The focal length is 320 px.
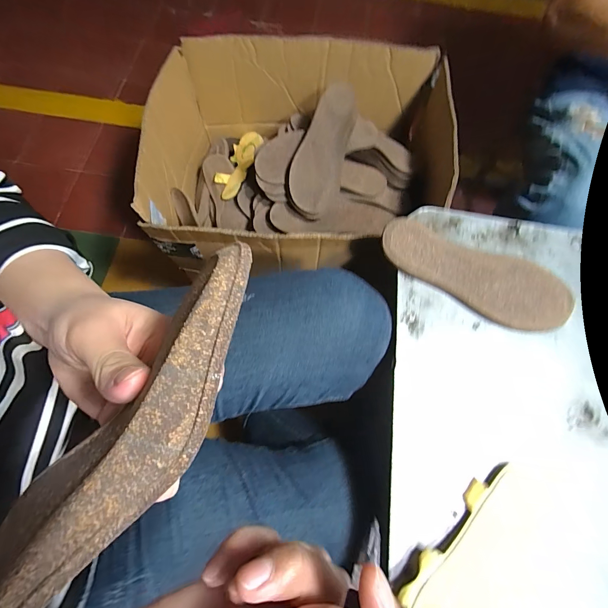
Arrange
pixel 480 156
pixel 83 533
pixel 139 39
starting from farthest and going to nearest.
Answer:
pixel 139 39 > pixel 480 156 > pixel 83 533

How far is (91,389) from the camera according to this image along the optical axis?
18.8 cm

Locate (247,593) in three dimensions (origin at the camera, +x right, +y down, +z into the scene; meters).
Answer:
(-0.020, 0.102, 0.114)

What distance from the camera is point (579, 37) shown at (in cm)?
53.2

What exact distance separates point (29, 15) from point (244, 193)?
1560 millimetres

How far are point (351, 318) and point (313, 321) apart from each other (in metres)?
0.034

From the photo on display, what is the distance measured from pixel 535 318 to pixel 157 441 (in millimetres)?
421

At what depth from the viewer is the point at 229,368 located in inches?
12.06

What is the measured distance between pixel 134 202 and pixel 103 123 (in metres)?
0.878

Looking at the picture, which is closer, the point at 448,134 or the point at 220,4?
the point at 448,134

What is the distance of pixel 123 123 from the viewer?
108.6cm

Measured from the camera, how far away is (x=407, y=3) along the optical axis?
58.66 inches

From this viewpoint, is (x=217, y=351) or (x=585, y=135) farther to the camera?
(x=585, y=135)

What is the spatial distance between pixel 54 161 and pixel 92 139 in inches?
5.37

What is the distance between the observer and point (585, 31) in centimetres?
51.6

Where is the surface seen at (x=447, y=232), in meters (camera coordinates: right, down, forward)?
(0.195, -0.098, 0.438)

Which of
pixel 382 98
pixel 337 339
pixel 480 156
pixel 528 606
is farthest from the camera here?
pixel 480 156

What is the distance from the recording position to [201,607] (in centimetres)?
14.3

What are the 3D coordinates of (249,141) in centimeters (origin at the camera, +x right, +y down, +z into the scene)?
(-13.2, -39.4, 77.9)

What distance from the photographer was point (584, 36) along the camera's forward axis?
20.70 inches

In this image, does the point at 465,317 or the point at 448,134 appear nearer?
the point at 465,317

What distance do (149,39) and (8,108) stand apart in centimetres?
65.0

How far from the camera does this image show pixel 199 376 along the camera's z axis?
112 millimetres
